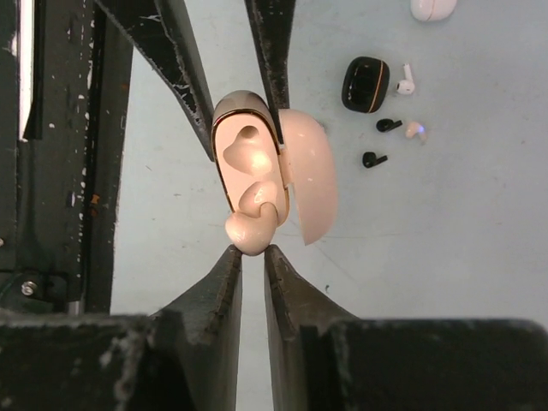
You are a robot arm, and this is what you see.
depth from camera for the spot at pixel x=450, y=228

473 millimeters

depth from camera for the spot at pixel x=211, y=128

136 millimeters

depth from camera for the spot at pixel x=89, y=202

366 millimeters

depth from camera for the spot at pixel x=520, y=186

478 millimeters

depth from camera for the spot at pixel x=418, y=260

478 millimeters

